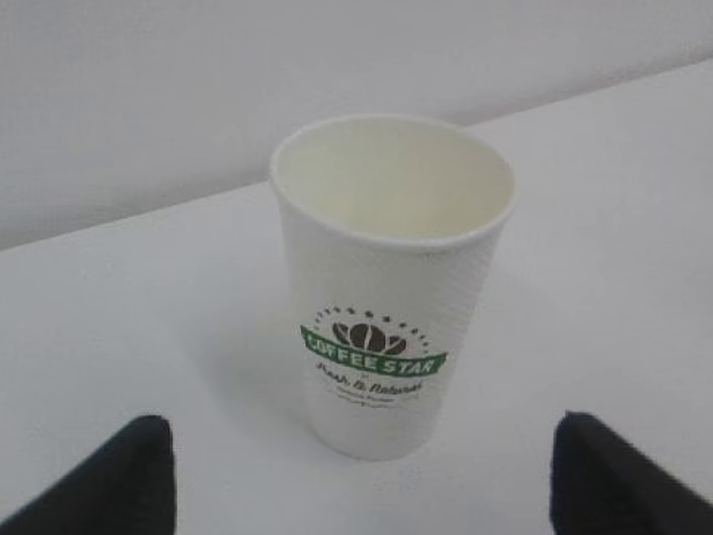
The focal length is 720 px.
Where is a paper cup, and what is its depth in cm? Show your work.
Location: (394, 201)
Opposite edges: (381, 115), (432, 428)
Span in the image = sqrt((432 - 381)^2 + (428 - 115)^2) = 317 px
Physical span ≈ 12.7 cm
Distance from the camera = focal length * physical span / span in the image = 720 * 12.7 / 317 = 28.8 cm
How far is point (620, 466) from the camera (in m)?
0.10
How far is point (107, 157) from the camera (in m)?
0.42
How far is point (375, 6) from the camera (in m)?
0.46
